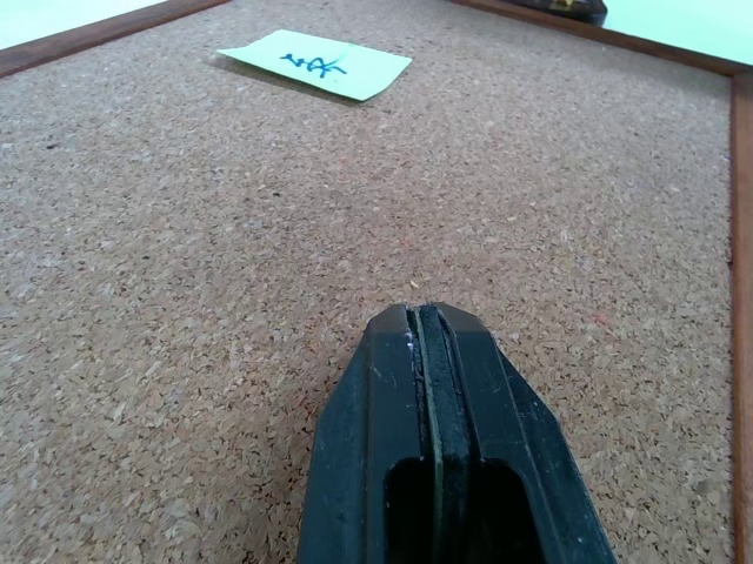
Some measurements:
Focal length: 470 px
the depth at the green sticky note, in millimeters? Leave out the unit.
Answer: 203
